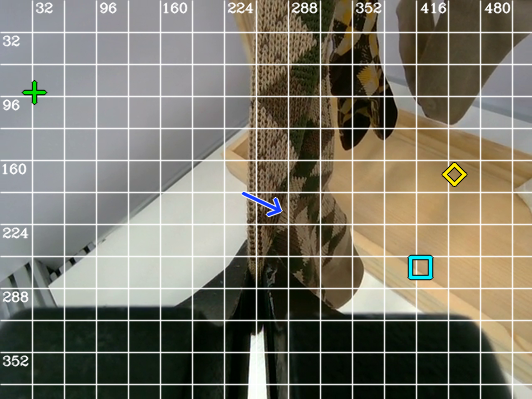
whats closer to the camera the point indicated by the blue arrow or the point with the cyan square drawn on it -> The point indicated by the blue arrow
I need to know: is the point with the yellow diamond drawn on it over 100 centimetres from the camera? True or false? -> False
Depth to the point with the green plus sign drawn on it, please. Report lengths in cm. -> 45.7 centimetres
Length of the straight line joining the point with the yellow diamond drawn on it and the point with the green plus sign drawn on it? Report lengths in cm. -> 61.3 centimetres
